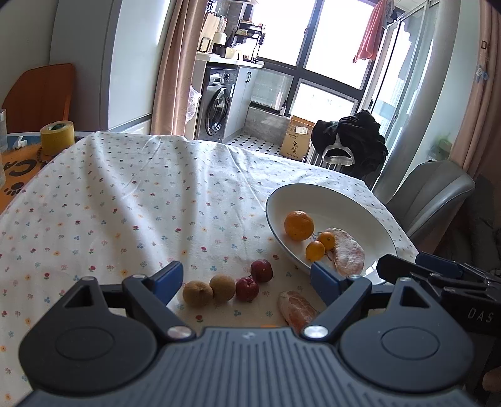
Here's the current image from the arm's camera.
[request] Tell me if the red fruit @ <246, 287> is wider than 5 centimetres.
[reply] no
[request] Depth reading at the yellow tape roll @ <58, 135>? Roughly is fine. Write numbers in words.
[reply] thirty-two centimetres
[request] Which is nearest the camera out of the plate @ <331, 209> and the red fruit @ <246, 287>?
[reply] the red fruit
